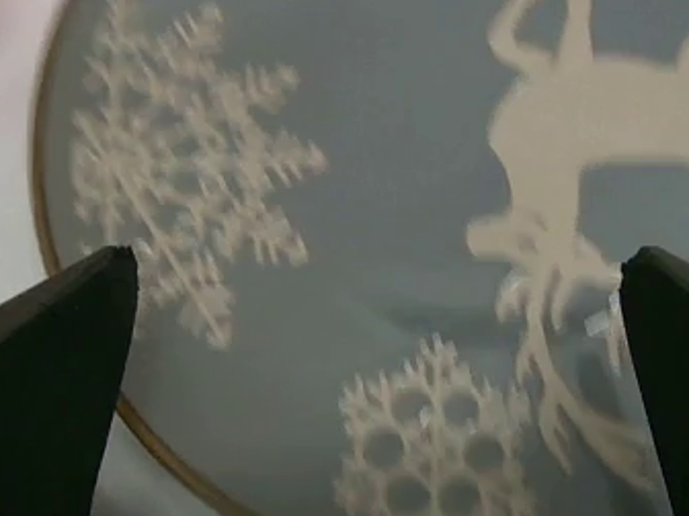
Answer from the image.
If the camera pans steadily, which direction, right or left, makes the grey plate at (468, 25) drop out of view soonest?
left
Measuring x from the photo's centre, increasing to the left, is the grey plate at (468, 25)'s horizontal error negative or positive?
negative
